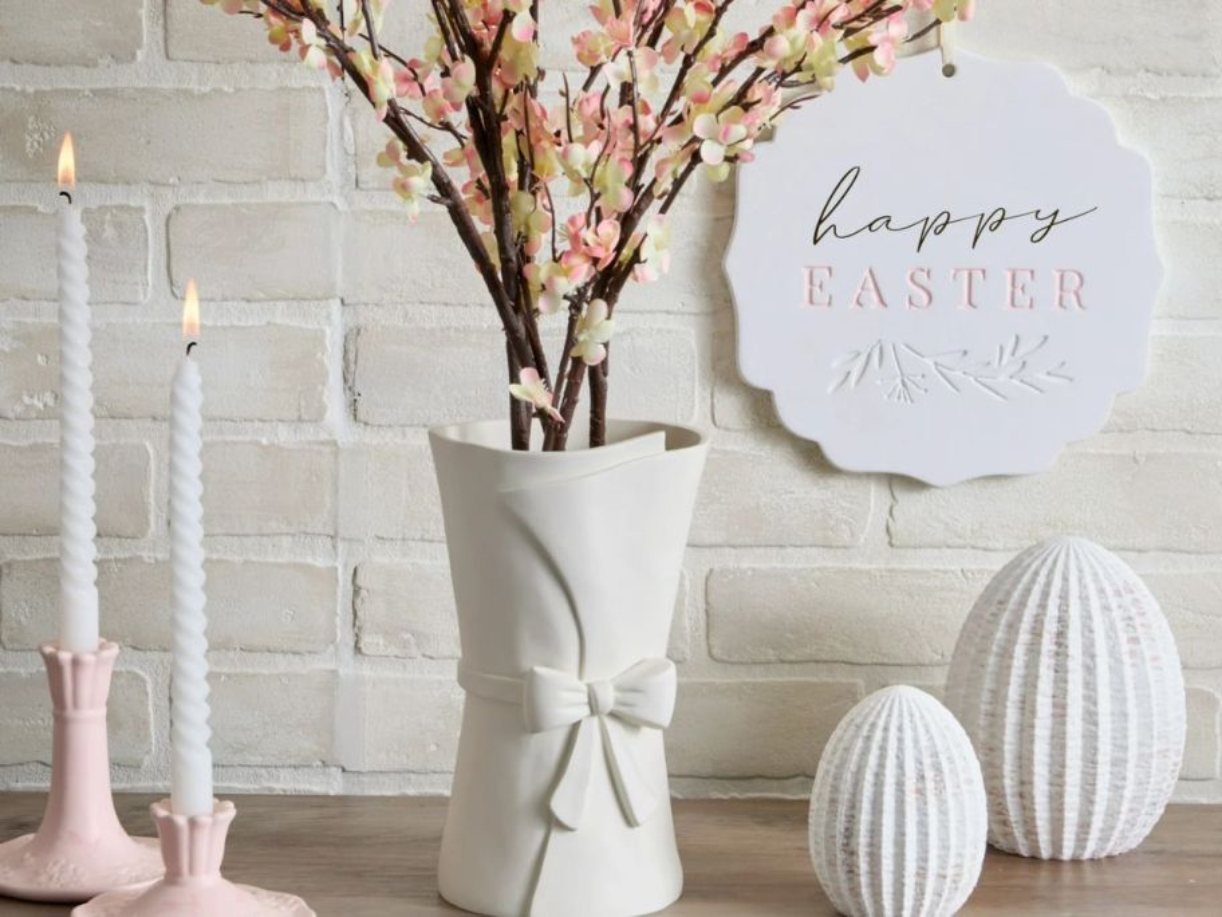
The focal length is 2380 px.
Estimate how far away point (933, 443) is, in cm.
136.8
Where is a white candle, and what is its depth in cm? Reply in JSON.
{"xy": [189, 586], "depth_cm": 110.8}
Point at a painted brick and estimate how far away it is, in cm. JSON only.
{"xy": [481, 373], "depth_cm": 137.6}
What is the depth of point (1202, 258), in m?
1.369
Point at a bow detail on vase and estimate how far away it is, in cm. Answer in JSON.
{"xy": [607, 723], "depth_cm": 118.5}
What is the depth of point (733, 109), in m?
1.120
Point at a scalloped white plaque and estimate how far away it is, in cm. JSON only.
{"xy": [943, 271], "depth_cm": 136.2}
